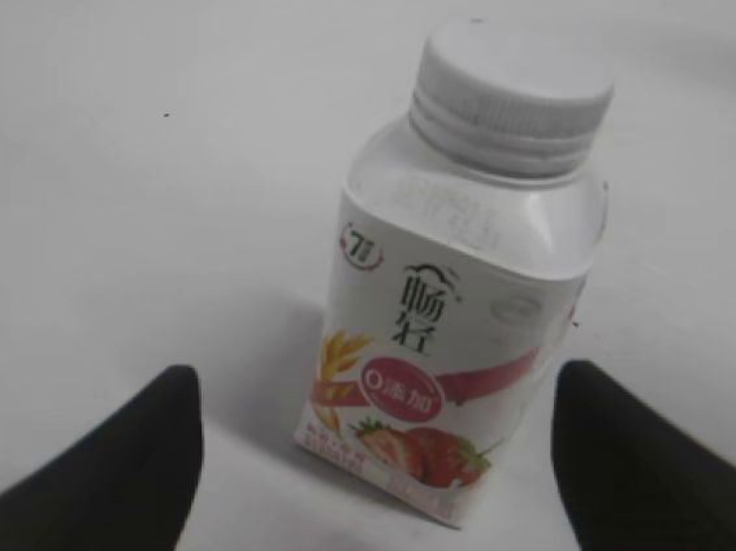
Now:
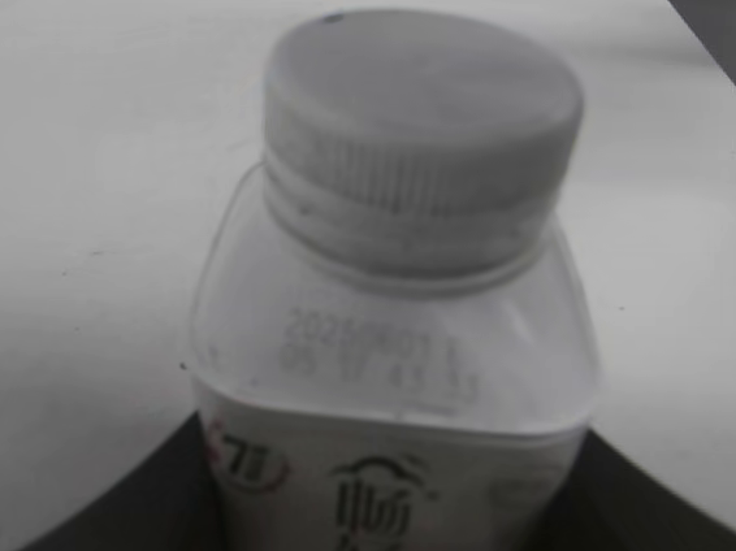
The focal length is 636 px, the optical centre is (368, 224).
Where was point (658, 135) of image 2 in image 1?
out of view
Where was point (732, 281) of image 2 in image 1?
out of view
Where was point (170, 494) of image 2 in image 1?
on the gripper
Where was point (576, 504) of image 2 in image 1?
on the gripper
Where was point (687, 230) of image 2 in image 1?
out of view
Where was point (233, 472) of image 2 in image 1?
on the gripper
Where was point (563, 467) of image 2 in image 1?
on the gripper
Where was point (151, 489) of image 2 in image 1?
on the gripper
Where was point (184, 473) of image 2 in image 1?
on the gripper
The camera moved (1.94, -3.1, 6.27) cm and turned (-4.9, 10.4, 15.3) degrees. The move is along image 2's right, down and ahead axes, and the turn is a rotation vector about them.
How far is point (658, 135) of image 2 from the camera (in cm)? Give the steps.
In image 1: out of view, so can't triangulate
Estimated depth ~ 29.2 cm
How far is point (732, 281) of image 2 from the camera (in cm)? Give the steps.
In image 1: out of view, so can't triangulate
Estimated depth ~ 22.5 cm
